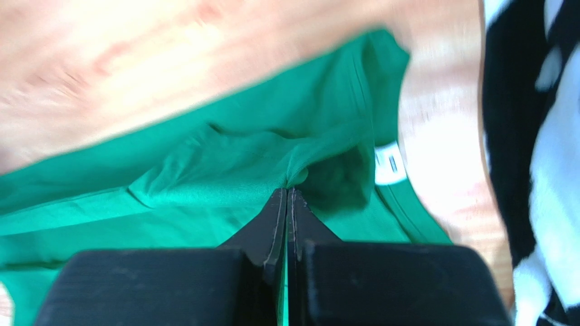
Prompt: how wide is the white label, more than 0.009 meters?
A) Yes B) No
Response: A

Prompt: The white label — depth?
A) 0.11 meters B) 0.24 meters
Response: B

Prompt: Next: overall length of the white label.
A) 0.02 meters B) 0.06 meters C) 0.01 meters D) 0.03 meters
Response: D

Prompt: Give me the depth of the green fabric.
A) 0.14 meters B) 0.29 meters
Response: B

